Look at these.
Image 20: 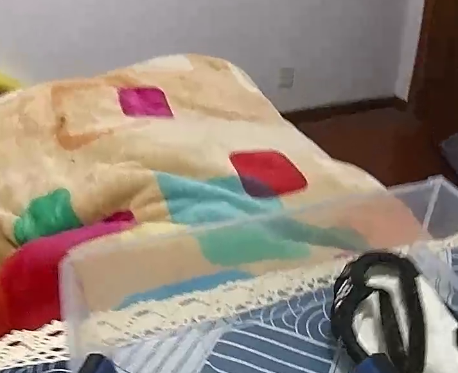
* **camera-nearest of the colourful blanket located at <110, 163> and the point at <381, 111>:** the colourful blanket located at <110, 163>
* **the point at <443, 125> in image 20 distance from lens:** 196 centimetres
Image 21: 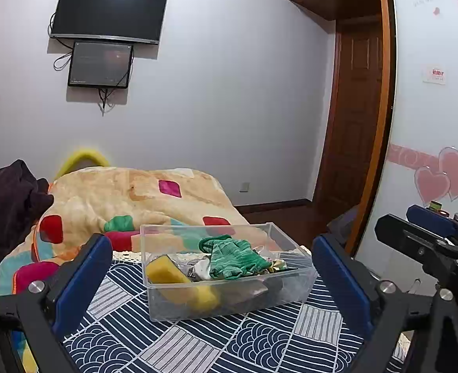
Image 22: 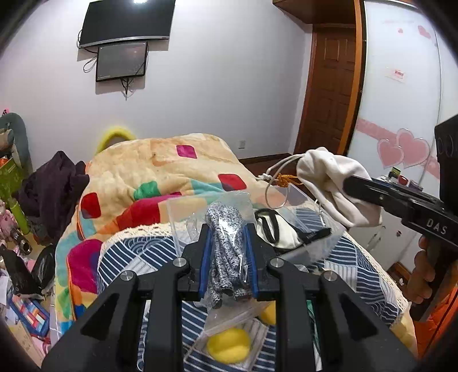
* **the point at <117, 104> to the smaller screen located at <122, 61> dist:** 35 centimetres
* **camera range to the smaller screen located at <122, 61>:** 85 centimetres
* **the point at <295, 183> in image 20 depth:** 53 centimetres
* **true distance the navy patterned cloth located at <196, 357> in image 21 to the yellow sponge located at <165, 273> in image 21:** 11 centimetres
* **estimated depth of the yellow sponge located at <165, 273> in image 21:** 27 centimetres
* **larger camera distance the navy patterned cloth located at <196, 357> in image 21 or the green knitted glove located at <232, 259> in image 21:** the green knitted glove
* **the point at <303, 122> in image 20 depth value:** 200 centimetres
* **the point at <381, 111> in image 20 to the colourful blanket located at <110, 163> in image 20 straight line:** 206 centimetres
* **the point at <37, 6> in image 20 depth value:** 113 centimetres
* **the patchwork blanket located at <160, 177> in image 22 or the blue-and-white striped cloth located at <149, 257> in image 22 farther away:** the patchwork blanket
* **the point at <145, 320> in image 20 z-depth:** 24 centimetres
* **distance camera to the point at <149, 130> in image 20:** 58 centimetres
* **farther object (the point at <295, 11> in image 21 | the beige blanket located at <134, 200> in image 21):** the point at <295, 11> in image 21
